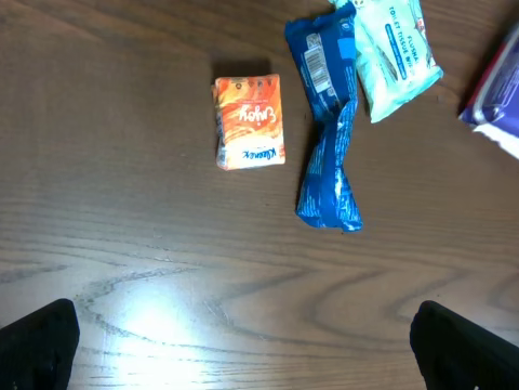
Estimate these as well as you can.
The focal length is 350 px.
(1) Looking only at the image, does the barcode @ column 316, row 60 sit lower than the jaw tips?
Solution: No.
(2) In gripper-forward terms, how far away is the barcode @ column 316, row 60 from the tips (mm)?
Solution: Looks like 240 mm.
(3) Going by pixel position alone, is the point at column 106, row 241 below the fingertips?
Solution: No.
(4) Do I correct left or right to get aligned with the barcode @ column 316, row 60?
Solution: The answer is right.
